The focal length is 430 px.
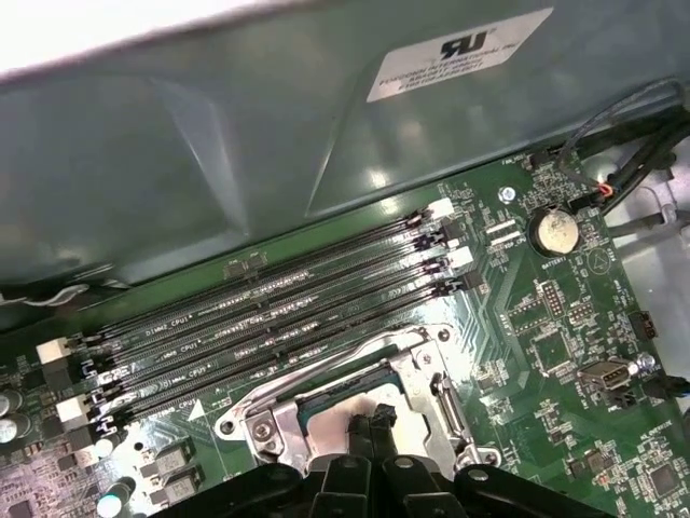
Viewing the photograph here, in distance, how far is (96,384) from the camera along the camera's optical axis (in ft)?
0.49

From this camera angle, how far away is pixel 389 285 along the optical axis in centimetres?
17.9

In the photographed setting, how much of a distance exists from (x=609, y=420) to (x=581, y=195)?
10.4 cm

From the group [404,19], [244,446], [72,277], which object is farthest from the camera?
[244,446]

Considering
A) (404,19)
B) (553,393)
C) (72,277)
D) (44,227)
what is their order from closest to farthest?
(404,19), (44,227), (72,277), (553,393)

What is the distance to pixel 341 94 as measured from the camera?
7.2cm

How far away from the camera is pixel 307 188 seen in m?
0.13

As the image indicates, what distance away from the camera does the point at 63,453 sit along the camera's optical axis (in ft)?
0.51

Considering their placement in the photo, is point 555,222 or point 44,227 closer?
point 44,227

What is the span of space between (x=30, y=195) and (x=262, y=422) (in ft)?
0.39

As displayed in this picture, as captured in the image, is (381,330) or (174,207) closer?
(174,207)

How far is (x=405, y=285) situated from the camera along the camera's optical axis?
180 millimetres

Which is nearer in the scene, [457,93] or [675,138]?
[457,93]

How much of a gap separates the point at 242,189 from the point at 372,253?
0.08 meters

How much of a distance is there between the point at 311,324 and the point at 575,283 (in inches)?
4.87

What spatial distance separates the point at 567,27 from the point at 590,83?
5.8 centimetres

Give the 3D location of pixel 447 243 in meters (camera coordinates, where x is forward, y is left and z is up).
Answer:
(0.171, -0.042, 0.009)

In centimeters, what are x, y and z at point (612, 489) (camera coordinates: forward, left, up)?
(19.0, -12.1, -10.1)

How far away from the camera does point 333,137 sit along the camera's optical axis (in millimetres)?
92

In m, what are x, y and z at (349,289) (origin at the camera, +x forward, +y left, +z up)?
(0.176, -0.003, -0.010)

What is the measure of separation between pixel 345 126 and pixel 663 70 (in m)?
0.13

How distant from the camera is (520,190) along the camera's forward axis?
7.74 inches

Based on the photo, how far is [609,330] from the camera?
0.20 m
